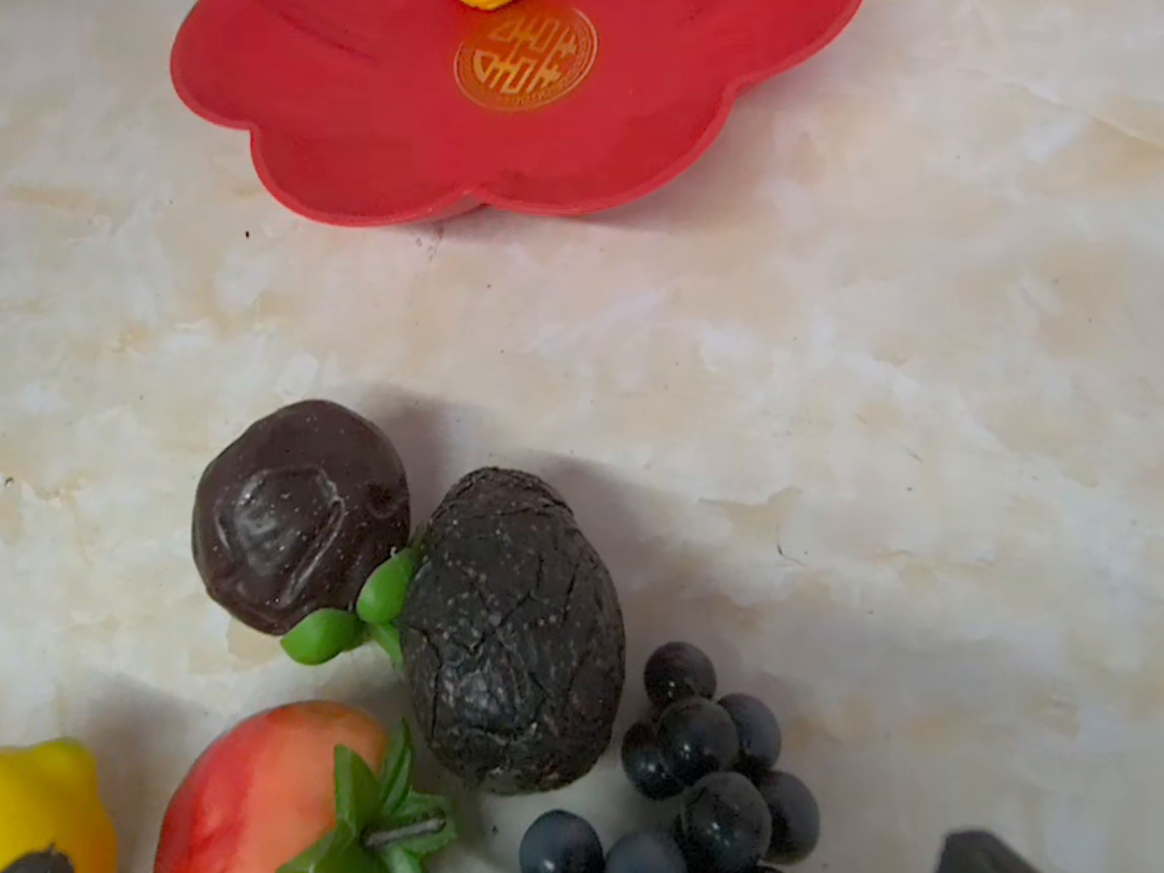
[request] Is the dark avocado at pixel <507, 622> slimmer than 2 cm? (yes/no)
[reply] No.
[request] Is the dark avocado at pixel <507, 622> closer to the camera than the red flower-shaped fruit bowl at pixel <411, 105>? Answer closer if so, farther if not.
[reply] Closer.
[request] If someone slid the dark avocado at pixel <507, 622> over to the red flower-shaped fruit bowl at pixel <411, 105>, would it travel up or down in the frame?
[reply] Up.
